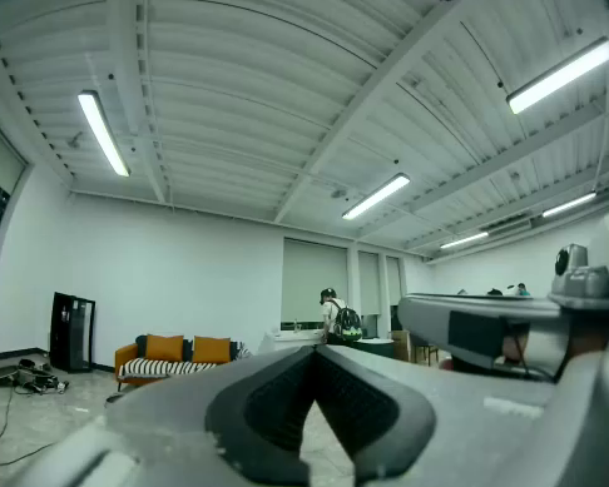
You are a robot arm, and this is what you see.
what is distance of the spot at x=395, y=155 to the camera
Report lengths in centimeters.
204.8 centimeters
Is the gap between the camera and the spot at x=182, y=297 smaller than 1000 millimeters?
nope
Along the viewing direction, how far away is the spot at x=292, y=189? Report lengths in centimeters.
262.3 centimeters
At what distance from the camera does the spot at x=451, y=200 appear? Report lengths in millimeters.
2728 millimeters
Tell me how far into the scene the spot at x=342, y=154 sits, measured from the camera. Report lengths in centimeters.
211.5 centimeters
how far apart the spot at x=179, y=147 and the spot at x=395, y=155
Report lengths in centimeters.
258.8 centimeters
